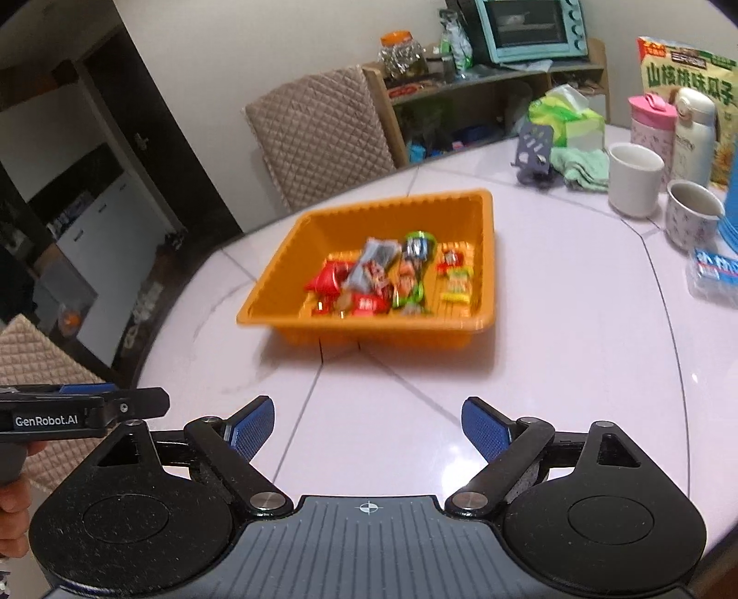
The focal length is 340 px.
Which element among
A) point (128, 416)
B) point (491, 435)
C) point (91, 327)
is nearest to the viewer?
point (491, 435)

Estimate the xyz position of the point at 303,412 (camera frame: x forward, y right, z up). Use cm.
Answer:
(34.9, -6.9, -9.8)

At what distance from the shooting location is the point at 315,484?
29.2cm

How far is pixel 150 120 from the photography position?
2156mm

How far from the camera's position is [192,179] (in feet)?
8.53

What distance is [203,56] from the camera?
0.93 metres

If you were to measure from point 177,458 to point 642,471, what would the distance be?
0.394 ft

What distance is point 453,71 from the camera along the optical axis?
34.50 inches

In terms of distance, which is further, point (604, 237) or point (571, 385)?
point (604, 237)

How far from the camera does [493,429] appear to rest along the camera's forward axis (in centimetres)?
10.2

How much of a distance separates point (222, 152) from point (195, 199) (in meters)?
1.85

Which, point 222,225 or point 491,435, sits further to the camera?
point 222,225

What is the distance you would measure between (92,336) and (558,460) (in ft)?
7.95

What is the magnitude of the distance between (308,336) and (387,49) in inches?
44.60

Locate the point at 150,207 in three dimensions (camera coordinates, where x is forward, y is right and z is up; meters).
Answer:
(2.594, -2.027, 1.032)

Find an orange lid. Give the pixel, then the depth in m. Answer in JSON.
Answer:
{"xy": [396, 37], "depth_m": 0.915}

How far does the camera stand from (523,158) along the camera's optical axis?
47.0 centimetres

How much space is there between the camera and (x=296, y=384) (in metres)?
0.38
